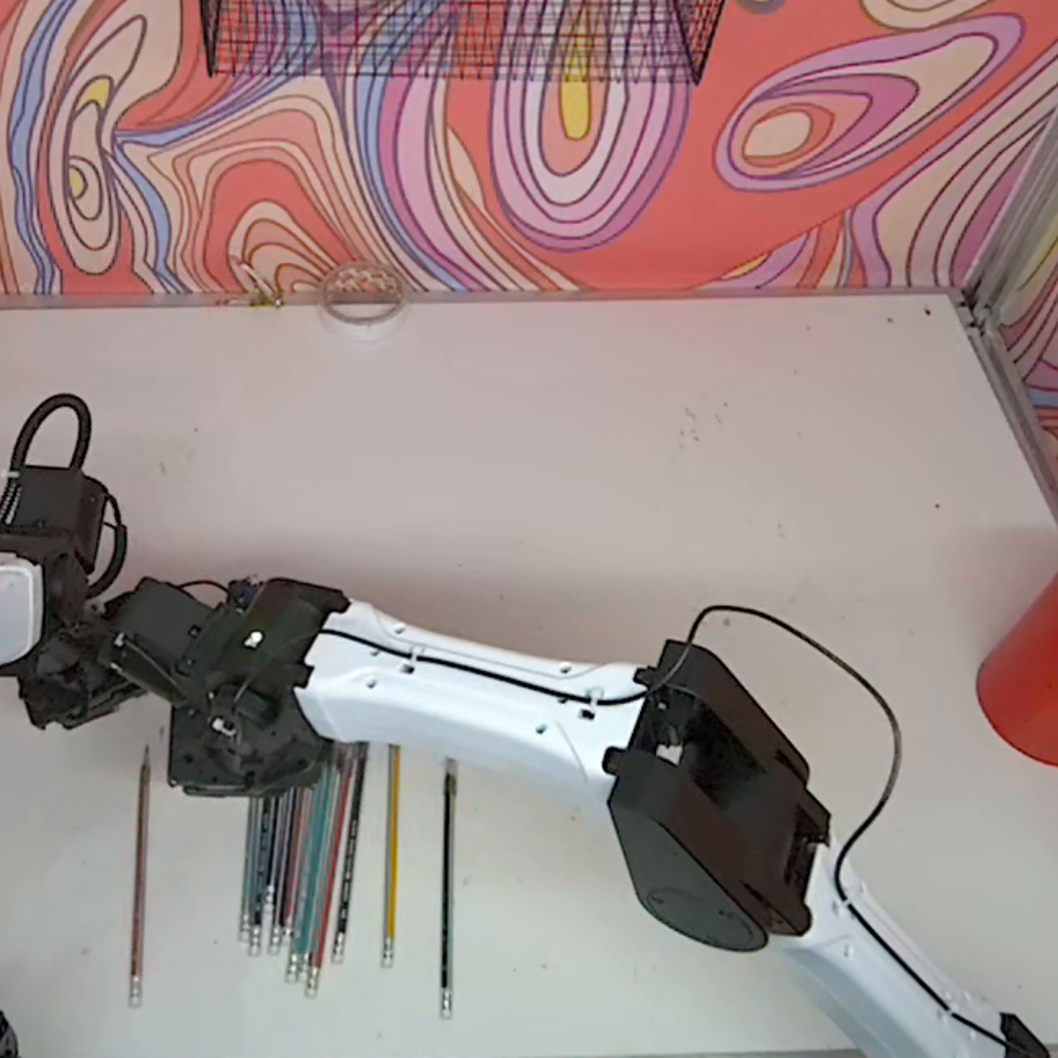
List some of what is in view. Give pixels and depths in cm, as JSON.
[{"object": "black pencil", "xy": [449, 794], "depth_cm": 89.6}]
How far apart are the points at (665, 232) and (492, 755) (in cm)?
76.9
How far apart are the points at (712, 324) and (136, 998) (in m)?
0.81
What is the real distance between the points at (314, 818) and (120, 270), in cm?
61.5
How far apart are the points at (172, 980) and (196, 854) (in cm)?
8.7
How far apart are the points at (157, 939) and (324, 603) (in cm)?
34.3
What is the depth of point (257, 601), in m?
0.67
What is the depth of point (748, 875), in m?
0.55
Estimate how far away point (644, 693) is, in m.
0.55
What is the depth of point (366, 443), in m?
1.12
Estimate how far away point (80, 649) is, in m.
0.80
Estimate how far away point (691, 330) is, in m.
1.21
